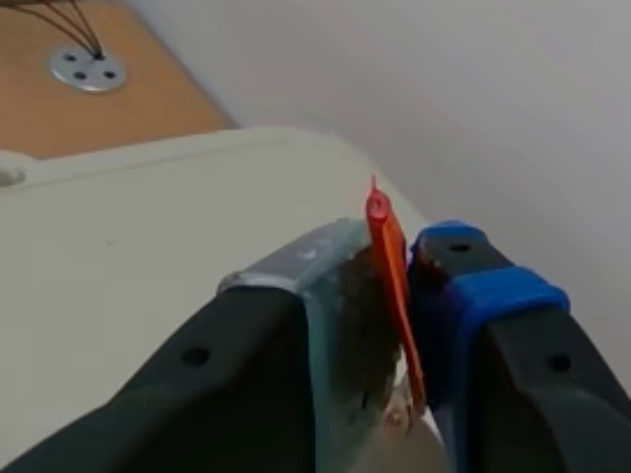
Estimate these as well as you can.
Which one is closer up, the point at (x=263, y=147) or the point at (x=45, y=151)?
the point at (x=263, y=147)

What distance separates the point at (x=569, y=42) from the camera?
0.640m

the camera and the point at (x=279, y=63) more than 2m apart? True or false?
false

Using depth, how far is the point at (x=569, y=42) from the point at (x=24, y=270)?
0.392m

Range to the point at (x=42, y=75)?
0.977m

